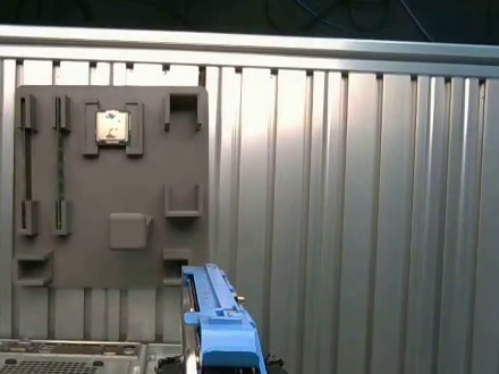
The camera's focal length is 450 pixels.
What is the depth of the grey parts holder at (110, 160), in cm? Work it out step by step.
Actual size: about 21.6 cm
Opposite edges: (111, 86), (111, 287)
Apparent size = 287 - 86 = 201 px
Depth = focal length * actual size / apparent size = 450 * 21.6 / 201 = 48.4 cm
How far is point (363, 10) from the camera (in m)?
1.309
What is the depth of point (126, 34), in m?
0.487
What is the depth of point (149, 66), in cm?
48.8
